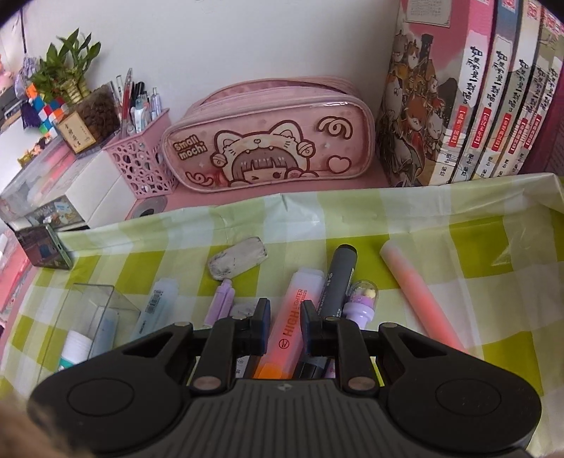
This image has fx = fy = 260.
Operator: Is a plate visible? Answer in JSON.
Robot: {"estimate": false}
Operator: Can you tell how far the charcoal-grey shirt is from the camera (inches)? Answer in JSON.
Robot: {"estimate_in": null}
Operator: Okay, point x=210, y=366 versus the black marker: which one's closer to the camera? Answer in JSON.
Robot: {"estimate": "point x=210, y=366"}
Operator: How far does point x=184, y=436 sit from point x=207, y=47 (inches)? Answer in JSON.
Robot: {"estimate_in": 13.2}
Operator: How far is it from the orange highlighter at x=291, y=324 over to point x=137, y=257 (inches)? Answer in JSON.
Robot: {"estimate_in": 7.6}
Operator: the depth at point x=218, y=102 (inches)? Answer in JSON.
Robot: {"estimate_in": 8.7}
